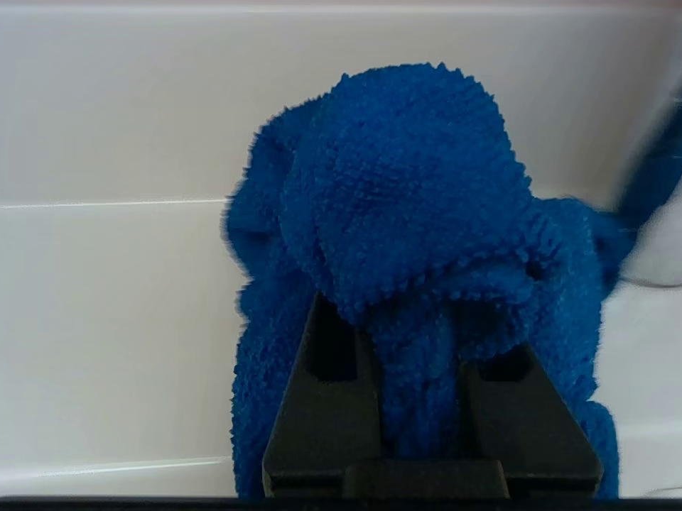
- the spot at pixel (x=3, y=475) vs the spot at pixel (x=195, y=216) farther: The spot at pixel (x=195, y=216).
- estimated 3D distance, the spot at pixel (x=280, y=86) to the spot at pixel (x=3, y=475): 16 cm.
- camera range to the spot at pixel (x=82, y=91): 19 cm.
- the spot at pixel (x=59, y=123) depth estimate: 20 cm.
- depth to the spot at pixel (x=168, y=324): 18 cm.
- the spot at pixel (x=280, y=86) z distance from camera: 19 cm.
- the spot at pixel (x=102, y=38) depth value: 18 cm.
